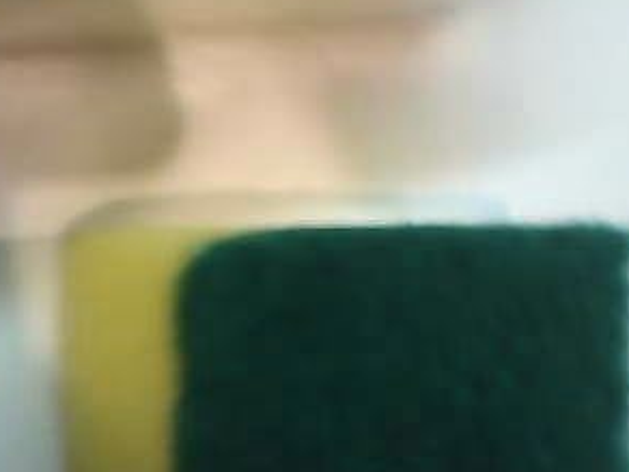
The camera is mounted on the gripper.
From this vantage point, how far off is the point at 565,173 (centimetres)?

16.6 centimetres

From this vantage point, how far off is the point at 395,85 (centimetres)?

14.0 centimetres

From this vantage point, how far off is the point at 537,255 (centimetres)?

11.3 centimetres

From this vantage point, how far off is the point at 330,427 (centimetres)?

10.3 centimetres

From this vantage point, how far off is the point at 113,449 (centimetres)?

10.3 centimetres

From this vantage point, how far off is the point at 350,46 (centimetres)?

13.5 centimetres

What depth does the camera see the point at 149,50 at (centimetres)?

11.5 centimetres

